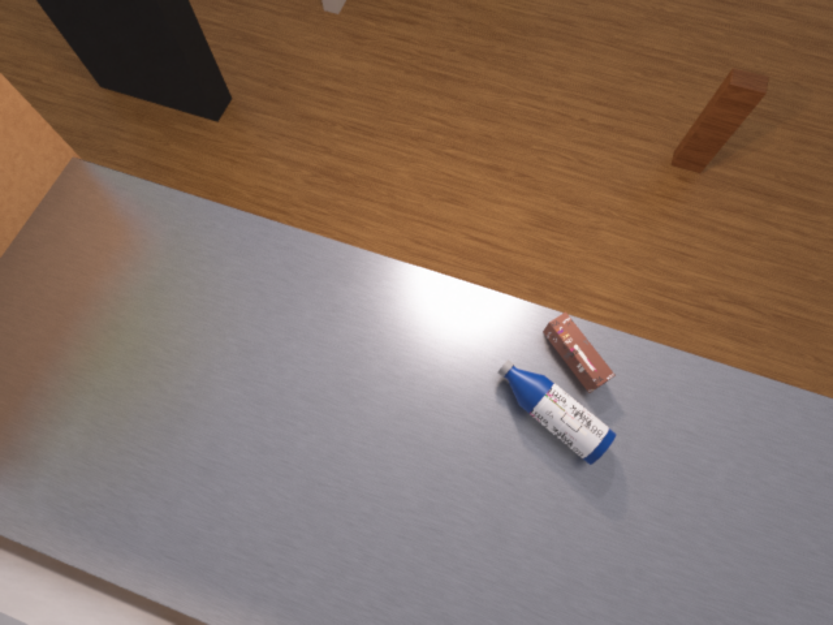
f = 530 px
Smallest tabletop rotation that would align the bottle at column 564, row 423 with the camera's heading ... 48°
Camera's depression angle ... 69°
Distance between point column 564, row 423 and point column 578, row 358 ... 5 inches
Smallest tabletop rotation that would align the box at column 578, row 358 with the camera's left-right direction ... 58°
